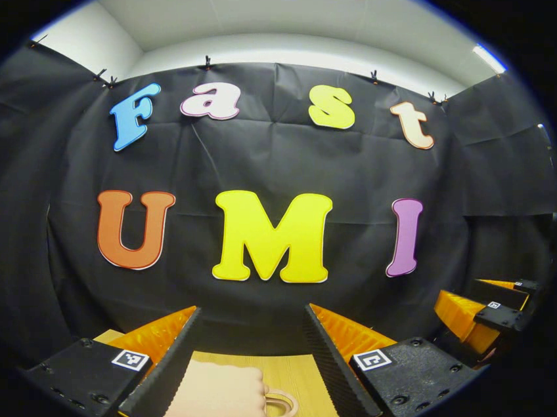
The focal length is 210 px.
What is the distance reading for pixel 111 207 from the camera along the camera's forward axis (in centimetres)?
54.9

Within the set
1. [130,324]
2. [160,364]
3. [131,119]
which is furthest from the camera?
[131,119]

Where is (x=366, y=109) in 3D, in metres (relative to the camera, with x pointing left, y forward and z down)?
(-0.374, 0.717, -0.468)

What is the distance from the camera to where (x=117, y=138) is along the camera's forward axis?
0.59m

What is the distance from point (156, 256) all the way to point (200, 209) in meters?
0.22

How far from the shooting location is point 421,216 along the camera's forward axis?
0.66m

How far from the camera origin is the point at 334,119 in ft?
2.27

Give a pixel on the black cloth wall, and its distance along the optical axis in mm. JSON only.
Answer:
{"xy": [267, 157], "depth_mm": 640}

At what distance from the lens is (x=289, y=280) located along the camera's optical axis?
23.05 inches

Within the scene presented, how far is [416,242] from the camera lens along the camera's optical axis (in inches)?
25.51

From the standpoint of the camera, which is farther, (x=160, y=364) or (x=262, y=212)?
(x=262, y=212)

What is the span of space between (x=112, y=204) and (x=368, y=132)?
0.98m

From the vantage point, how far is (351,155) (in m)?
0.68

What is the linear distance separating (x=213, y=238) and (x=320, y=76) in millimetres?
849

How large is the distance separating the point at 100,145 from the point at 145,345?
0.90m

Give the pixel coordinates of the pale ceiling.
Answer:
(286, 19)

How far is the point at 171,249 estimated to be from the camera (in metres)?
0.56

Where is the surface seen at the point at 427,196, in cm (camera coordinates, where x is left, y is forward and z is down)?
(-60.3, 67.9, -6.4)

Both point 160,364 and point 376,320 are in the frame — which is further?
point 376,320
